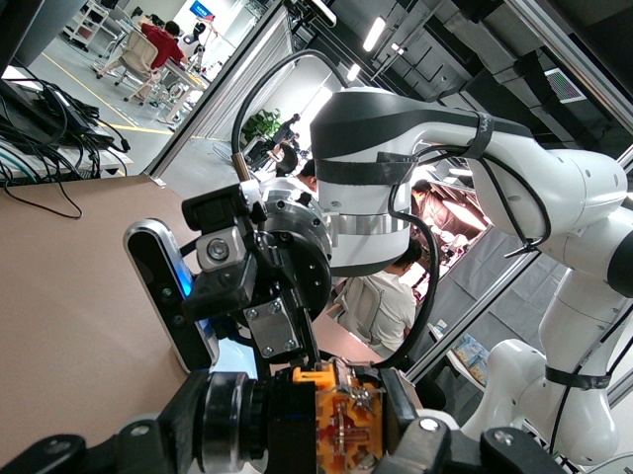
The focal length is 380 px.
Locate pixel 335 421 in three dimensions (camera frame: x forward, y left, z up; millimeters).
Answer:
(133, -6, -63)

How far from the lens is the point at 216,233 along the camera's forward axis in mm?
207

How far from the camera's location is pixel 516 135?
0.418 m

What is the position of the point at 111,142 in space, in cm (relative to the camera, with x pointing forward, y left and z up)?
(116.0, 63.5, 30.1)

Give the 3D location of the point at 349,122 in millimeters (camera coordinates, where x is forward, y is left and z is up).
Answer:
(356, -28, 110)

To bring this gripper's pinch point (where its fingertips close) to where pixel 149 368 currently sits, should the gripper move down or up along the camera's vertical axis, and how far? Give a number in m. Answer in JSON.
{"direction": "down", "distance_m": 0.132}

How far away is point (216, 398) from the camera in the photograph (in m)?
0.135

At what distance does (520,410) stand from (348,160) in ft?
1.924

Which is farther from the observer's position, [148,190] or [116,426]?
[148,190]

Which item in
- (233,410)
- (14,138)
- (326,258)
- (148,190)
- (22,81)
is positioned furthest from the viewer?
(148,190)

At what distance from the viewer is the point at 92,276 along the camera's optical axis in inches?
25.77

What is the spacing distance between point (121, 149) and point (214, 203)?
1.148 m

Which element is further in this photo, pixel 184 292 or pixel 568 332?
pixel 568 332

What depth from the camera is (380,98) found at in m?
0.357

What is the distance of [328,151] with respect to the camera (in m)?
0.370

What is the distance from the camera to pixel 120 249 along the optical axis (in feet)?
2.575

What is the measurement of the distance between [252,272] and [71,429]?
0.376 meters

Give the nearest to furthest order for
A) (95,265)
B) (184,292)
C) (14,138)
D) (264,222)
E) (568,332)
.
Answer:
(184,292)
(264,222)
(568,332)
(95,265)
(14,138)

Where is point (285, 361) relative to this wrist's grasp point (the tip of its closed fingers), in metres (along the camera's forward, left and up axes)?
(0.092, 0.013, -0.019)

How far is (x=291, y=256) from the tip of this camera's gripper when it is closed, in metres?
0.113

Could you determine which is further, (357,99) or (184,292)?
(357,99)

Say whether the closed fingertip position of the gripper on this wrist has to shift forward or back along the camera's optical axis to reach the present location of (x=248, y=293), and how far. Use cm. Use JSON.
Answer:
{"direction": "forward", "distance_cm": 3.0}

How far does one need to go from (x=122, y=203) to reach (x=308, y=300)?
849mm

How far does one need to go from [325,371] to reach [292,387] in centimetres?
1.6

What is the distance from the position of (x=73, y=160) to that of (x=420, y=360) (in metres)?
1.286

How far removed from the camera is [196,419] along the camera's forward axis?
13.6cm

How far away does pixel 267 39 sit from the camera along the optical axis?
47.79 inches
